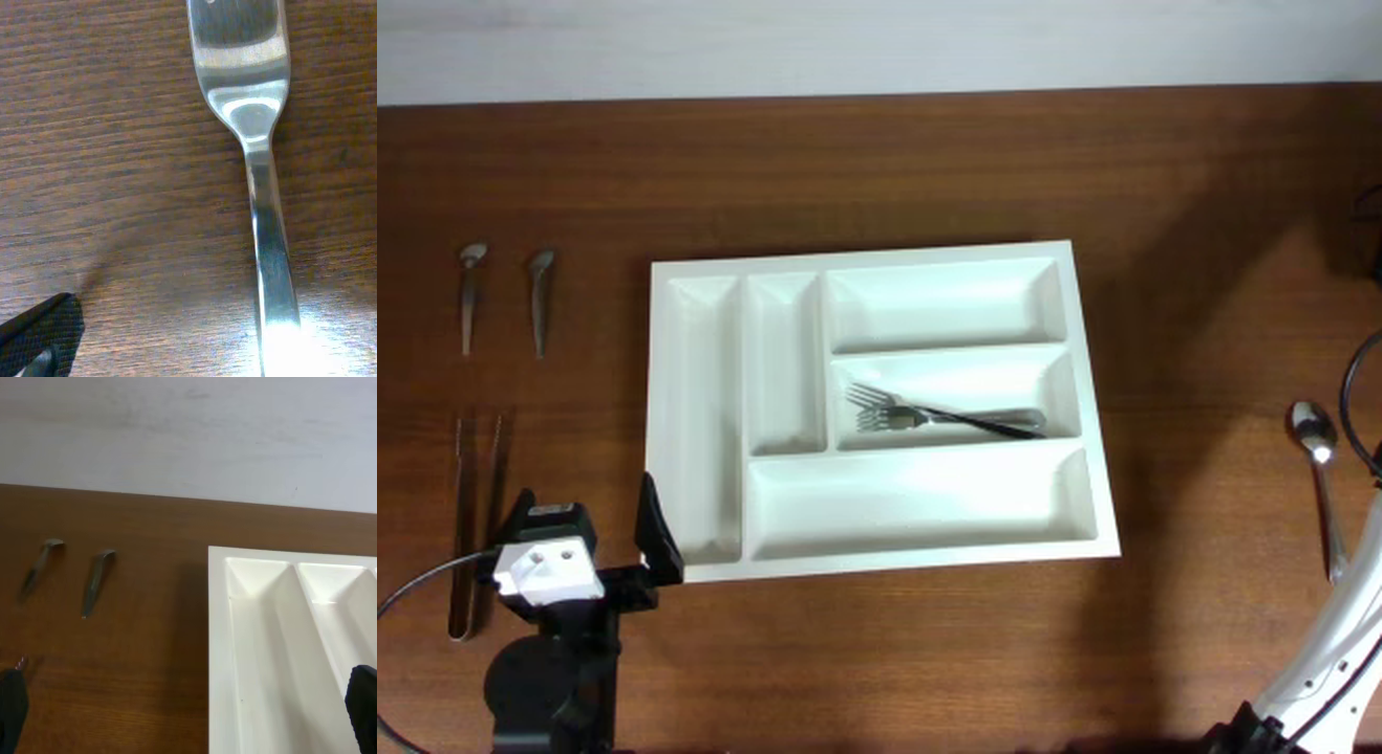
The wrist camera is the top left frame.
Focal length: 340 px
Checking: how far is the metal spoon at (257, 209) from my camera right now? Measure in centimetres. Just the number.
9.1
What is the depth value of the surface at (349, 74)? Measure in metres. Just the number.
0.090
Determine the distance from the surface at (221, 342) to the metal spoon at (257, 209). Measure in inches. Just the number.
1.7
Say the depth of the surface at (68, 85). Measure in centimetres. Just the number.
9.9
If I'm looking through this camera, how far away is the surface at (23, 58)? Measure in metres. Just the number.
0.099
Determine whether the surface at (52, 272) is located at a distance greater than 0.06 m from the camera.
yes
